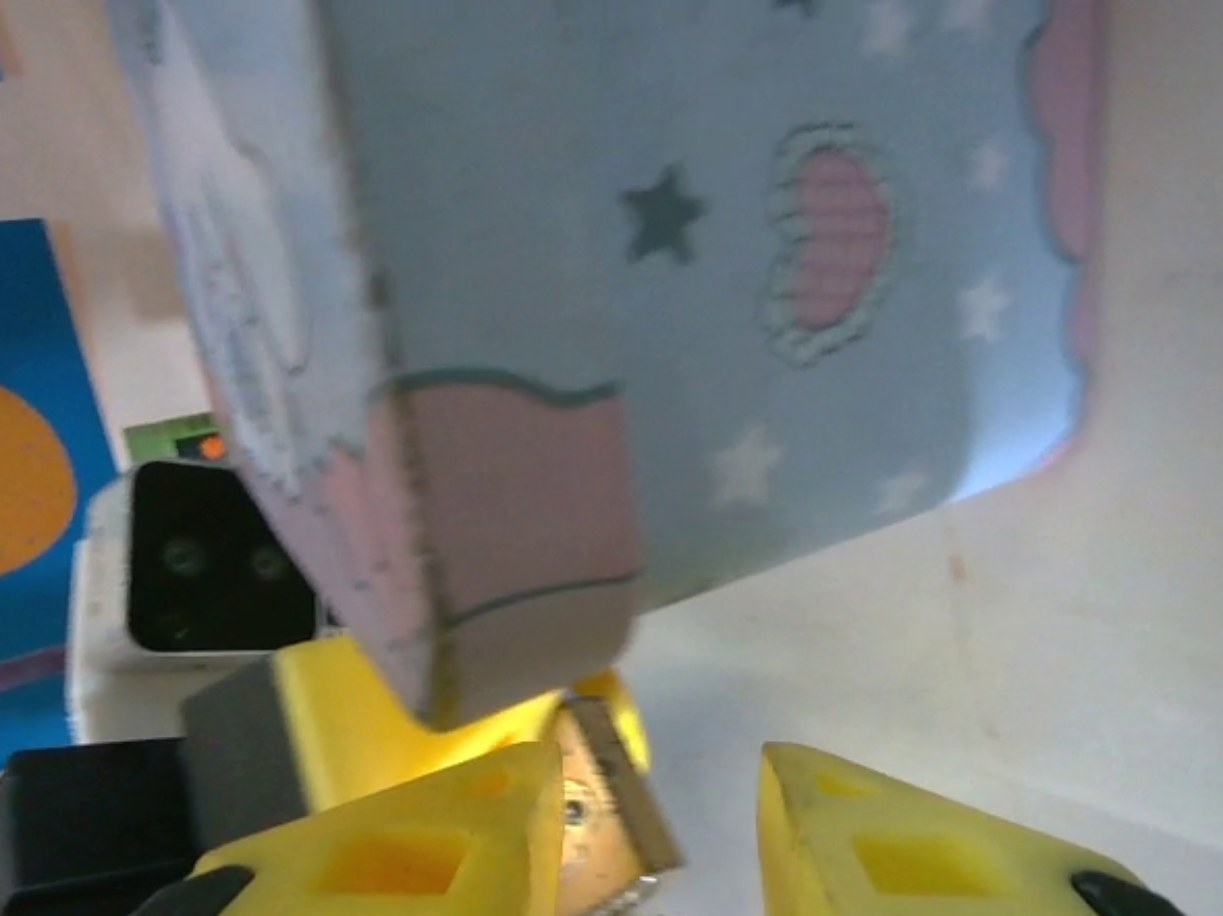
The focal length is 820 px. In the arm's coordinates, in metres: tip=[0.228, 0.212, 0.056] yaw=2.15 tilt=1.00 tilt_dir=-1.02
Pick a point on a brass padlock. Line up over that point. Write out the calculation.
Brass padlock: pixel (615, 798)
Going straight down, the gripper lands at: (936, 650)
Error right in the picture ~ -0.010 m
Error up in the picture ~ -0.011 m
Picture right, in the arm's axes = (cos(yaw), sin(yaw)) = (cos(2.15), sin(2.15)) = (-0.547, 0.837)
Picture up, in the arm's axes = (-sin(yaw), cos(yaw)) = (-0.837, -0.547)
Move = error right * picture right + error up * picture up = -0.010 * (-0.547, 0.837) + (-0.011) * (-0.837, -0.547) = (0.015, -0.002) m
New position = tip + move = (0.228, 0.212) + (0.015, -0.002) = (0.243, 0.210) m
Length of the move = sqrt(0.015**2 + (-0.002)**2) = 0.015 m
Lined up before moving (within 0.02 m)? 0.015 < 0.02, so yes
